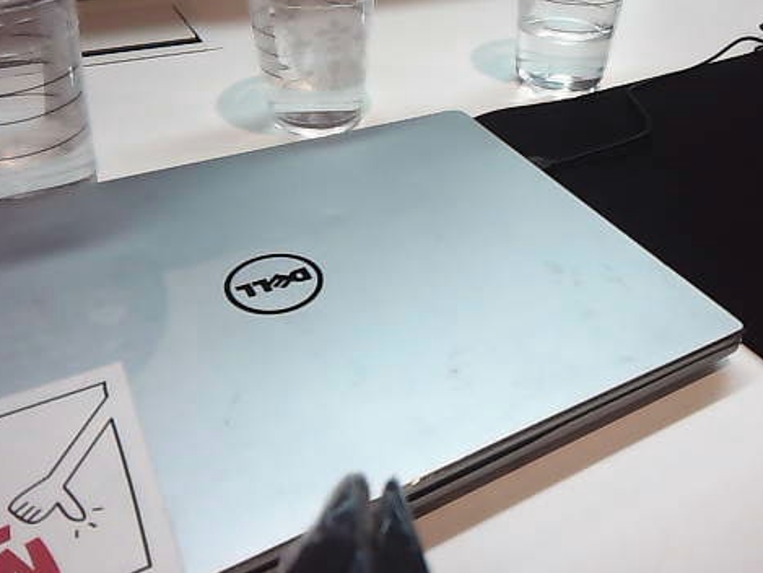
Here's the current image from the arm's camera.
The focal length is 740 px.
### Does the hand's line of travel pass the silver laptop seen at x=335, y=324 at a distance of 5 cm or less? Write 1 for yes and 0 for no.
0

### how far forward along the gripper's axis is the silver laptop seen at x=335, y=324 relative to the finger tips
Tell me briefly.
About 17.3 cm, forward only.

